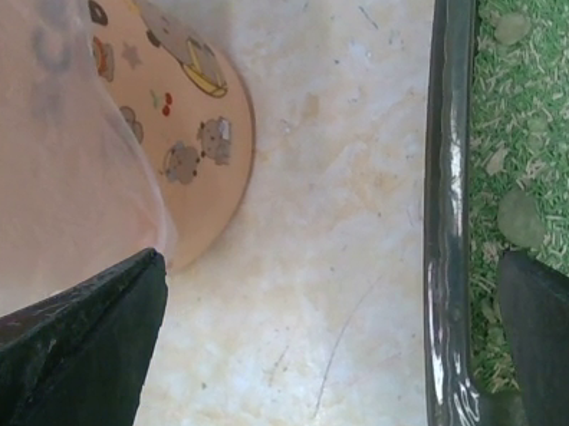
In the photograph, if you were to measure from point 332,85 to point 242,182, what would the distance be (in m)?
0.098

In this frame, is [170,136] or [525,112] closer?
[525,112]

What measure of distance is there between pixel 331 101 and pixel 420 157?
82 mm

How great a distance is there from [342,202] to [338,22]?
0.444ft

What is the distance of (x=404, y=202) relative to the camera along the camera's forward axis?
366 mm

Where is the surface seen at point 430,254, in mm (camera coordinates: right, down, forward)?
(73, 21, 276)

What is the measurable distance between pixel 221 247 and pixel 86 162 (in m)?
0.182

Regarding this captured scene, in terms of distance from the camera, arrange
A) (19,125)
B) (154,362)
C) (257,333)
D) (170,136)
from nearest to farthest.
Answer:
(19,125) → (170,136) → (257,333) → (154,362)

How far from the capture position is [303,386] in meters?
0.393

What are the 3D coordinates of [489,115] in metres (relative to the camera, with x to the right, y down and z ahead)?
(0.116, -0.056, 0.307)

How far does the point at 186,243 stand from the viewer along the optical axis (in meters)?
0.395

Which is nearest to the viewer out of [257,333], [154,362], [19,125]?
[19,125]

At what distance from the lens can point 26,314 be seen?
0.105 metres

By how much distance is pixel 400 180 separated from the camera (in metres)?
0.369

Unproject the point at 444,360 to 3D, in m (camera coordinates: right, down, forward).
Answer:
(0.075, 0.069, 0.259)

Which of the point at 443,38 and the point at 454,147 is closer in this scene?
the point at 454,147

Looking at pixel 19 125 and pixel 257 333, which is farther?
pixel 257 333

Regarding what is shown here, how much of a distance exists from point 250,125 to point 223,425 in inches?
8.68

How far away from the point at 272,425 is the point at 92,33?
0.278 metres

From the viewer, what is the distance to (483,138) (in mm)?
306

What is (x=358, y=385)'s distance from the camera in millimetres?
371

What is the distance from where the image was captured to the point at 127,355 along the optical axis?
0.413 feet

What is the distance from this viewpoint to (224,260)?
17.31 inches
